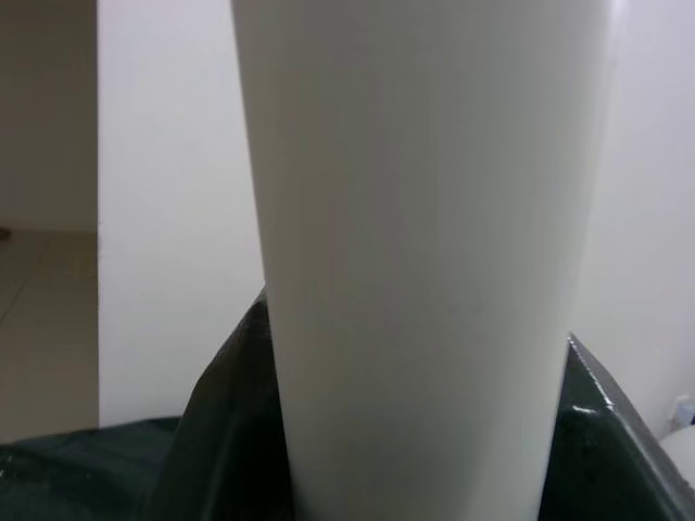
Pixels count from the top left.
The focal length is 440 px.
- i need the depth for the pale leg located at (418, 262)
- The camera is 52 mm from the pale leg located at (418, 262).
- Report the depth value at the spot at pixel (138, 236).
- I'd say 427 mm.
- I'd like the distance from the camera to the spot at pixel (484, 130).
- Around 47 mm.
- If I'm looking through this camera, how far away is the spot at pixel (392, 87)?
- Roughly 46 mm from the viewpoint.
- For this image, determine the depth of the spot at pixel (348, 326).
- That's 56 mm.
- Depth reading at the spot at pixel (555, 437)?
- The spot at pixel (555, 437) sits about 62 mm away.
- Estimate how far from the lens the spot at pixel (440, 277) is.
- The depth is 52 mm.
